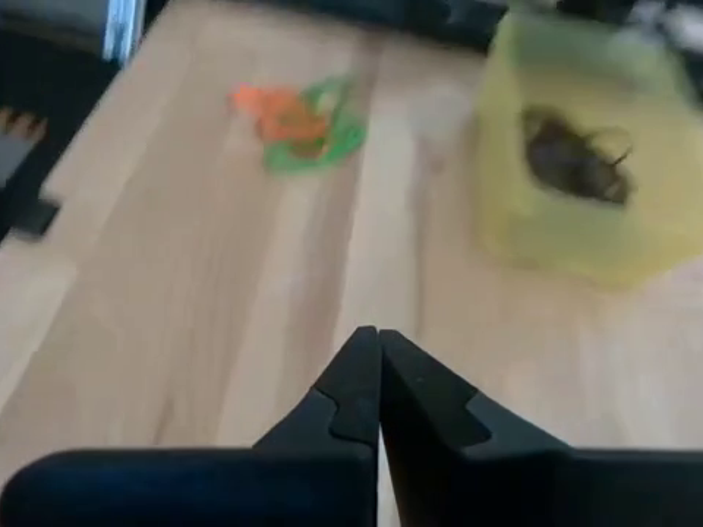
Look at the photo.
**Does the spot at pixel x=3, y=467 appear deeper in the image than the spot at pixel x=608, y=214? Answer yes or no.**
No

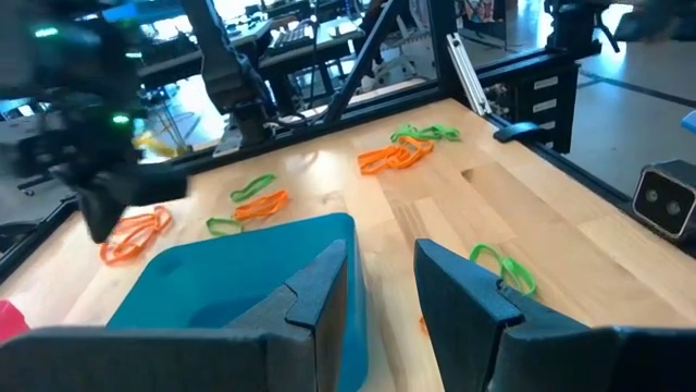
**Does the spot at pixel x=16, y=151 appear deeper in the image than the spot at pixel x=506, y=316? Answer yes or no.**
Yes

